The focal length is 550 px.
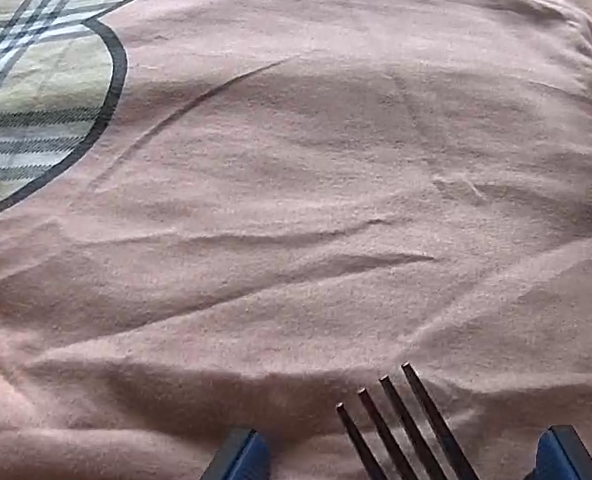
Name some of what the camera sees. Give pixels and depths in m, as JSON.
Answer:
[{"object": "wrinkled pink cloth", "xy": [337, 142], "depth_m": 0.166}]

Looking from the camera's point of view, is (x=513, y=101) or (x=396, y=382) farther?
(x=513, y=101)

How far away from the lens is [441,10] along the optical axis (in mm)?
207

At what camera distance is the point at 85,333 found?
134 mm

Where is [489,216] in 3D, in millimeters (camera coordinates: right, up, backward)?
(55, 7, -150)

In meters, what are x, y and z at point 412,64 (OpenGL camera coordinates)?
(0.039, 0.063, -0.185)

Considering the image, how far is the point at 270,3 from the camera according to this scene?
210 mm

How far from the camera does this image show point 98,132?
175 mm

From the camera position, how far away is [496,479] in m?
0.108

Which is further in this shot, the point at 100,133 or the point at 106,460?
the point at 100,133

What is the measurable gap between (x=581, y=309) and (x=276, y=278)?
0.269 ft

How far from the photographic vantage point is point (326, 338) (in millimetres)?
130

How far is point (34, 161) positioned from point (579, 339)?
177 mm

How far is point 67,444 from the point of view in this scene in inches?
4.57

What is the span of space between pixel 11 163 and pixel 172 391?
105mm

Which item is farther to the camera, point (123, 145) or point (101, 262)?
point (123, 145)

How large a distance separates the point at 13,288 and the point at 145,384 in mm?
54

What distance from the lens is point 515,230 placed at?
0.482 ft
